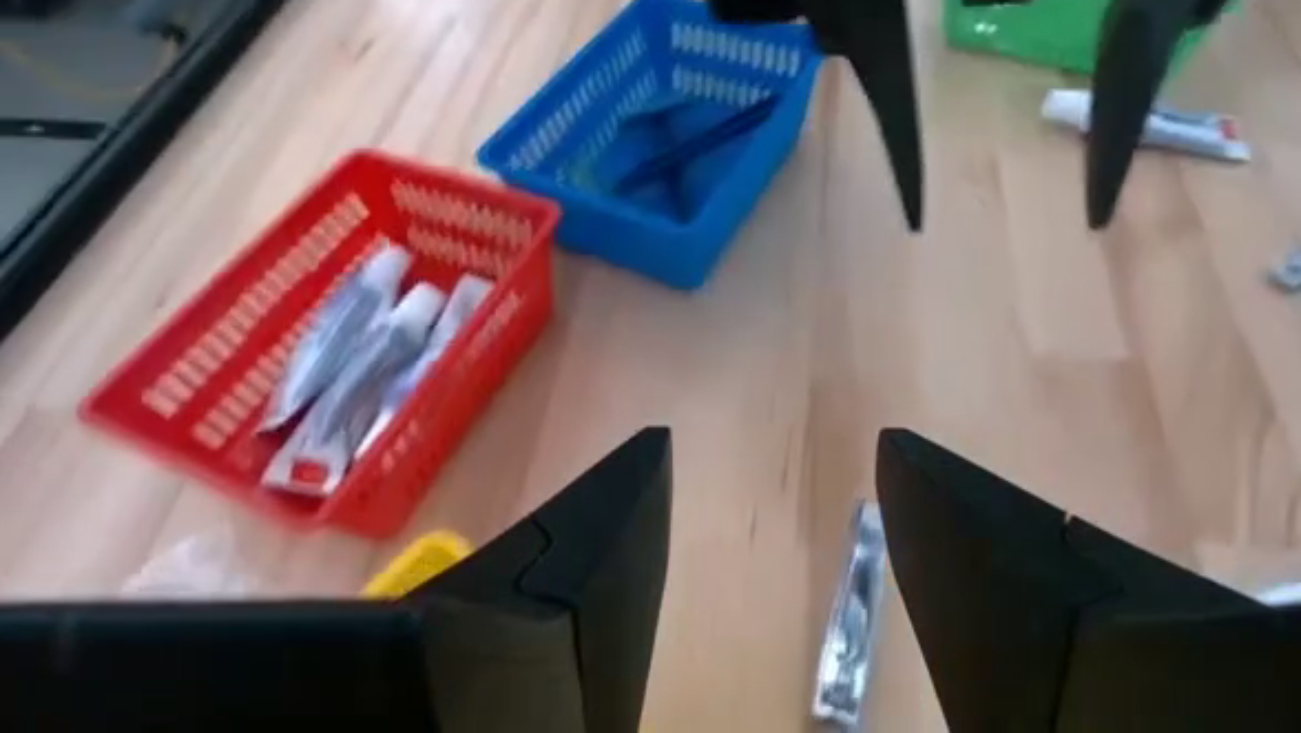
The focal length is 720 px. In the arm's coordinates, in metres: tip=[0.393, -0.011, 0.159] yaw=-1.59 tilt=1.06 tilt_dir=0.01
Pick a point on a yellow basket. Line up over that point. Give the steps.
Yellow basket: pixel (439, 548)
Where the gripper would land: (771, 716)
Error right in the image ≈ -0.095 m
Error up in the image ≈ 0.032 m
Image right, in the arm's axes = (cos(yaw), sin(yaw)) = (cos(-1.59), sin(-1.59)) = (-0.019, -1.000)
Image up, in the arm's axes = (-sin(yaw), cos(yaw)) = (1.000, -0.019)
Move = error right · image right + error up · image up = -0.095 · (-0.019, -1.000) + 0.032 · (1.000, -0.019) = (0.034, 0.094) m
New position = tip + move = (0.393, -0.011) + (0.034, 0.094) = (0.427, 0.083) m
Length of the move = √(0.034² + 0.094²) = 0.100 m
Lined up already (within 0.02 m)? 0.100 ≥ 0.02, so no
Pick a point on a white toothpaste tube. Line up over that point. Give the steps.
White toothpaste tube: pixel (366, 293)
Where the gripper would land: (771, 716)
Error right in the image ≈ -0.169 m
Error up in the image ≈ 0.163 m
Image right, in the arm's axes = (cos(yaw), sin(yaw)) = (cos(-1.59), sin(-1.59)) = (-0.019, -1.000)
Image up, in the arm's axes = (-sin(yaw), cos(yaw)) = (1.000, -0.019)
Move = error right · image right + error up · image up = -0.169 · (-0.019, -1.000) + 0.163 · (1.000, -0.019) = (0.166, 0.166) m
New position = tip + move = (0.393, -0.011) + (0.166, 0.166) = (0.559, 0.155) m
Length of the move = √(0.166² + 0.166²) = 0.235 m
Lined up already (within 0.02 m)? 0.235 ≥ 0.02, so no
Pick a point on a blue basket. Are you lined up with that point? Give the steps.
Blue basket: pixel (680, 65)
Where the gripper would land: (771, 716)
Error right in the image ≈ -0.034 m
Error up in the image ≈ 0.318 m
Image right, in the arm's axes = (cos(yaw), sin(yaw)) = (cos(-1.59), sin(-1.59)) = (-0.019, -1.000)
Image up, in the arm's axes = (-sin(yaw), cos(yaw)) = (1.000, -0.019)
Move = error right · image right + error up · image up = -0.034 · (-0.019, -1.000) + 0.318 · (1.000, -0.019) = (0.319, 0.028) m
New position = tip + move = (0.393, -0.011) + (0.319, 0.028) = (0.712, 0.017) m
Length of the move = √(0.319² + 0.028²) = 0.320 m
Lined up (within 0.02 m)? 0.320 ≥ 0.02, so no
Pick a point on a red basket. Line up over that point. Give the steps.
Red basket: pixel (180, 401)
Where the gripper would land: (771, 716)
Error right in the image ≈ -0.221 m
Error up in the image ≈ 0.103 m
Image right, in the arm's axes = (cos(yaw), sin(yaw)) = (cos(-1.59), sin(-1.59)) = (-0.019, -1.000)
Image up, in the arm's axes = (-sin(yaw), cos(yaw)) = (1.000, -0.019)
Move = error right · image right + error up · image up = -0.221 · (-0.019, -1.000) + 0.103 · (1.000, -0.019) = (0.107, 0.219) m
New position = tip + move = (0.393, -0.011) + (0.107, 0.219) = (0.500, 0.208) m
Length of the move = √(0.107² + 0.219²) = 0.244 m
Lined up already (within 0.02 m)? 0.244 ≥ 0.02, so no
